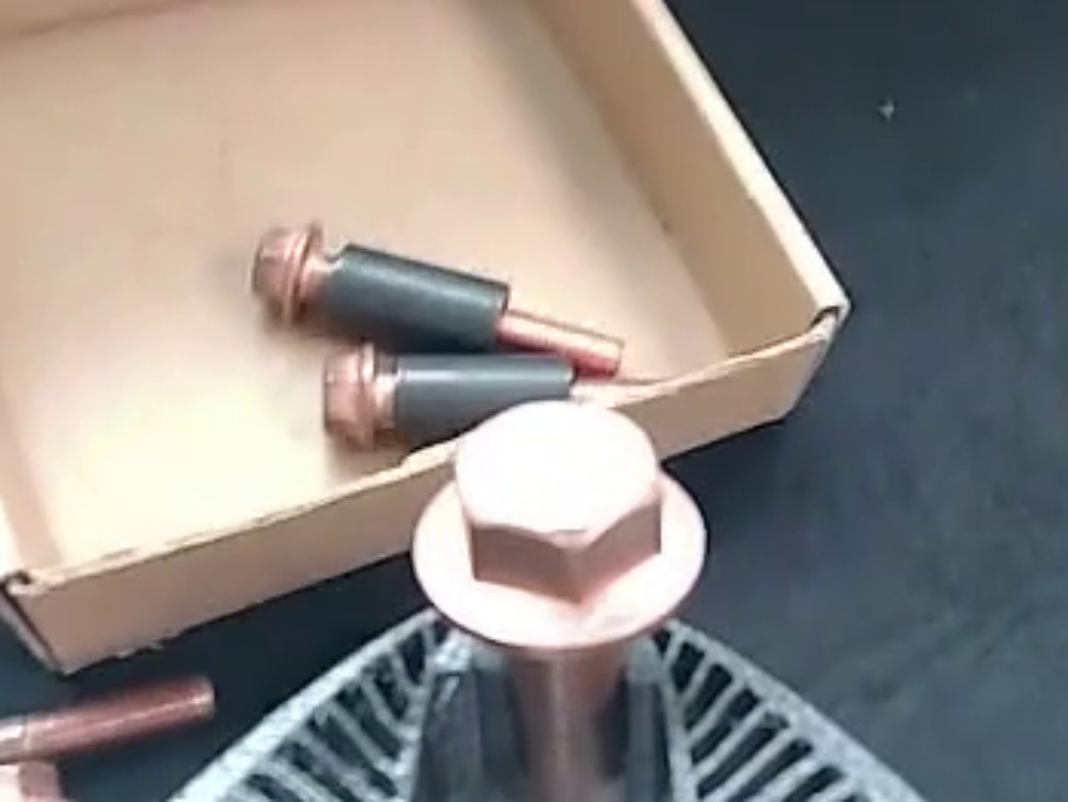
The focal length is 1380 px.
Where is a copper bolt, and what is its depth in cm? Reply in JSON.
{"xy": [558, 552], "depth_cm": 10.4}
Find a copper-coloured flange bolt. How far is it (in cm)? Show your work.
Location: (393, 301)
Opposite edges: (252, 261), (623, 354)
Size in the image = sqrt((623 - 252)^2 + (354 - 261)^2) = 382 px
Actual size ≈ 7.7 cm
Distance from the camera = focal length * actual size / size in the image = 1380 * 7.7 / 382 = 27.8 cm
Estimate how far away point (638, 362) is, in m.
0.293
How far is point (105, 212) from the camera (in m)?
0.290
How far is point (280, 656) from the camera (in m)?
0.256
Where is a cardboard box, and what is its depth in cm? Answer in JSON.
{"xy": [387, 32], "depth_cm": 32.8}
